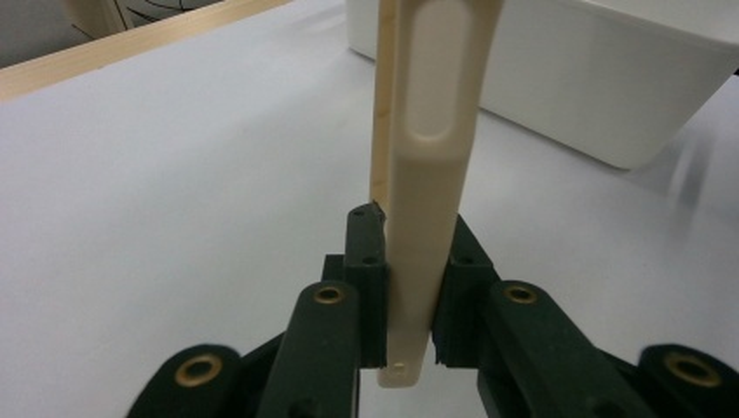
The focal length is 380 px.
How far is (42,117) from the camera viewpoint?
0.262 meters

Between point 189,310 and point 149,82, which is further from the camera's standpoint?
point 149,82

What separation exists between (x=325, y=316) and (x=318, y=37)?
14.37 inches

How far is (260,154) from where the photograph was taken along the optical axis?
0.255m

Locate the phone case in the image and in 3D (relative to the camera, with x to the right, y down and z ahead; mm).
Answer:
(431, 175), at (10, -6, 65)

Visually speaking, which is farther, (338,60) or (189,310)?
(338,60)

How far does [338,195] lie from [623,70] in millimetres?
184

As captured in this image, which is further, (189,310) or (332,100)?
(332,100)

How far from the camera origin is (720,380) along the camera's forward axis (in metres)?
0.054

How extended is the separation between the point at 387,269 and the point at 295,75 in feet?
0.932

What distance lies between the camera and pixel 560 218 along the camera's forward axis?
0.234 metres

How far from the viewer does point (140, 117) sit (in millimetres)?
271

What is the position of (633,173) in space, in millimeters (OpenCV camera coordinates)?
(186, -26, 265)

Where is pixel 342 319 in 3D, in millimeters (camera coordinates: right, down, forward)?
(-5, 19, 66)

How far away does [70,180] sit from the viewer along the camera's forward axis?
0.227 metres

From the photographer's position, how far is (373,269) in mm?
78

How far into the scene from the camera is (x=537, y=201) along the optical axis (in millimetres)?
243

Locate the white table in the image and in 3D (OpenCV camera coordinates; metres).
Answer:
(173,190), at (-0.119, -0.011, 0.228)
